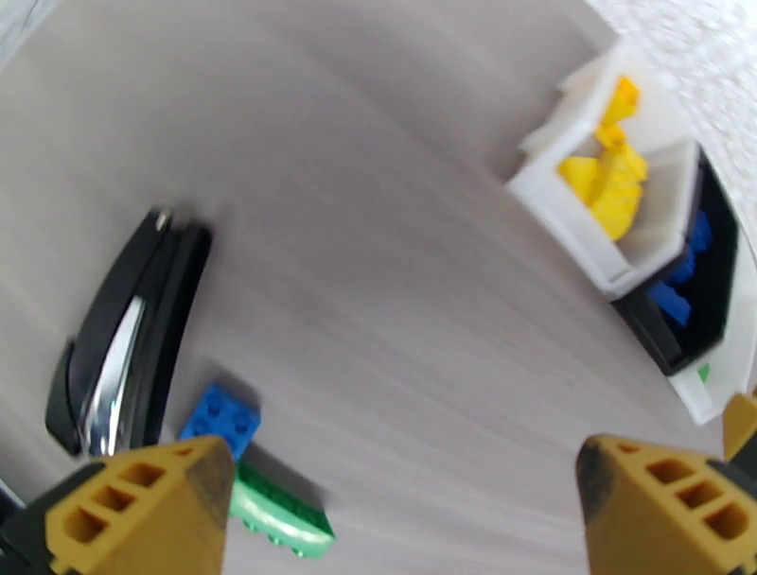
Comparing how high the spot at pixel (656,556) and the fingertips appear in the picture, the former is lower.
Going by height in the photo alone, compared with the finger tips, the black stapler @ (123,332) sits higher.
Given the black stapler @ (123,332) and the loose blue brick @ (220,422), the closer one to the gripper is the loose blue brick.
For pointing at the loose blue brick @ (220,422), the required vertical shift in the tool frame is down.
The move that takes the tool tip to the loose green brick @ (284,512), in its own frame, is 5.8cm to the left, 9.9cm down and 3.6cm forward.
